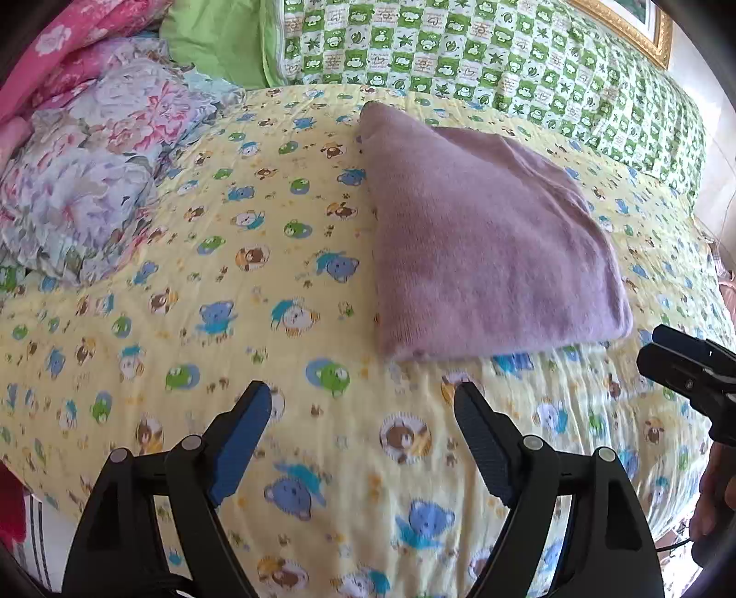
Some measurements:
Give the 3D distance separating pixel x=422, y=405 and the yellow bear-print sheet at x=229, y=285.
[1] 34cm [2] 9cm [3] 17cm
[3] 17cm
Which sits further from the lens, the yellow bear-print sheet at x=229, y=285 or the purple knitted garment at x=487, y=239?
[1] the purple knitted garment [2] the yellow bear-print sheet
[2] the yellow bear-print sheet
Depth to pixel x=436, y=370, please.
[1] 18cm [2] 2cm [3] 8cm [4] 4cm
[1] 18cm
what is distance of pixel x=450, y=282 to the camera
[1] 32cm [2] 17cm
[2] 17cm
Pixel x=257, y=286 — depth?
[1] 11cm [2] 22cm
[2] 22cm
